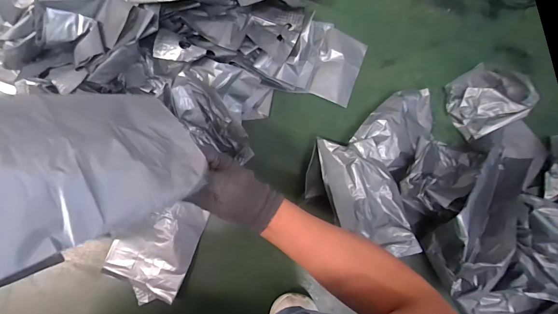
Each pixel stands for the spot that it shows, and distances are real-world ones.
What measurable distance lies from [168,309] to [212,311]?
0.274 ft

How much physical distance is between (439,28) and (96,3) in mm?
649

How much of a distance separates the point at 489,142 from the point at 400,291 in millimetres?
447

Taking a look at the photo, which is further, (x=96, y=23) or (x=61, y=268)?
(x=61, y=268)

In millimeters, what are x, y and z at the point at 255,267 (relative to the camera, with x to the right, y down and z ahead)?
(-46, 214, 613)

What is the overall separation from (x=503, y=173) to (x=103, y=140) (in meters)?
0.704

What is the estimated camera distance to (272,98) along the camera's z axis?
2.091ft

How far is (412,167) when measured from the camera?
1.991ft

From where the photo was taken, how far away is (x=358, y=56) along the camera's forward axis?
661 millimetres

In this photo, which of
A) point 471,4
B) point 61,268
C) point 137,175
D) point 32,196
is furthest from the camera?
point 471,4

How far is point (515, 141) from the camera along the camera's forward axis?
696 millimetres

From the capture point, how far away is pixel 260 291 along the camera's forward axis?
612 millimetres

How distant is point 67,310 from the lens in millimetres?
563

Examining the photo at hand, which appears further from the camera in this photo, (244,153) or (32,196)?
(244,153)

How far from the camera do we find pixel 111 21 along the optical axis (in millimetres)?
497

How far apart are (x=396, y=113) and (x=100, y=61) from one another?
517 mm

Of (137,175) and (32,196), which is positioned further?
(137,175)

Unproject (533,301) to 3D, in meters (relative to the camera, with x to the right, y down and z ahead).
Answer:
(0.455, 0.257, 0.567)

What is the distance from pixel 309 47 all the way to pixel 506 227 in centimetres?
47.3

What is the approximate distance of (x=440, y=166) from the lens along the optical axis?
627 millimetres

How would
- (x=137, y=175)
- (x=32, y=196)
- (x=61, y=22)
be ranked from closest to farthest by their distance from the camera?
(x=32, y=196) < (x=137, y=175) < (x=61, y=22)

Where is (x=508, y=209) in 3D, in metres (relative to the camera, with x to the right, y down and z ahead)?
(0.403, 0.093, 0.557)

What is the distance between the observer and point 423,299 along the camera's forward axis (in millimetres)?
318
